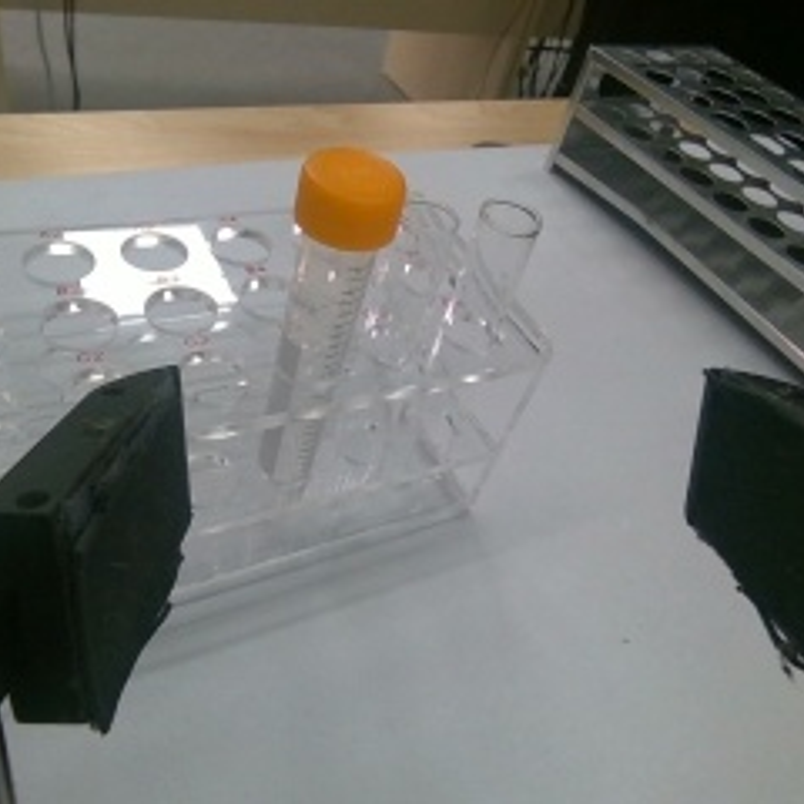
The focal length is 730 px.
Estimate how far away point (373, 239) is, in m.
0.140
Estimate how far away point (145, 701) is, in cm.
18.1
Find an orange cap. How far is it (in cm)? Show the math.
Position in the image: (353, 179)
Opposite edges: (296, 199), (403, 199)
Span in pixels = 403 - 296 = 107 px
Actual span ~ 2.0 cm
Depth = focal length * actual span / span in pixels = 730 * 2.0 / 107 = 13.6 cm
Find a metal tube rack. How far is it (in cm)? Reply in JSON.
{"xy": [748, 226], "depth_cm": 34.3}
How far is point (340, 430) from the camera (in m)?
0.190
